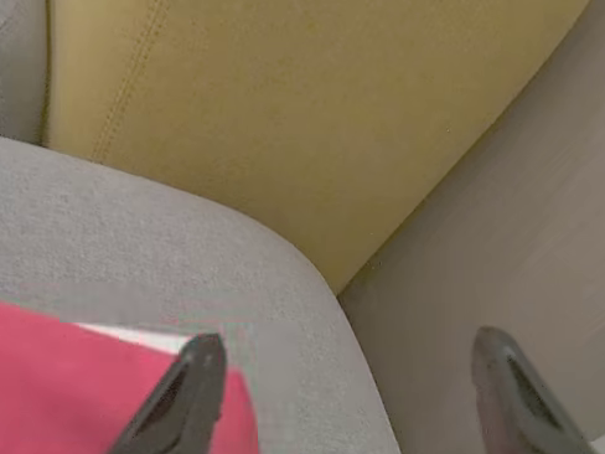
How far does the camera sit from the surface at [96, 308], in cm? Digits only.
28.6
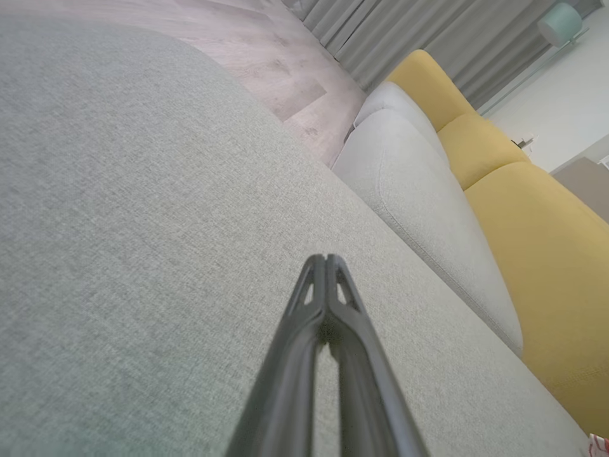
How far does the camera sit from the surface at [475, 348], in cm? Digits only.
33.7
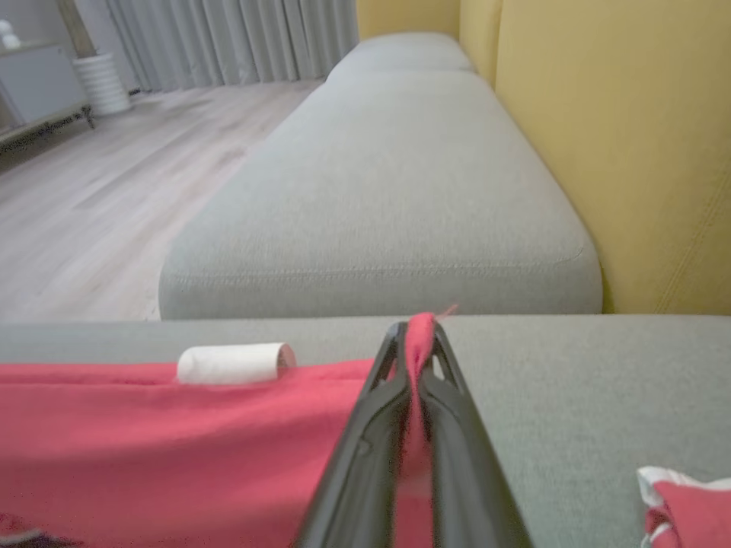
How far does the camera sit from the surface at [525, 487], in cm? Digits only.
17.1
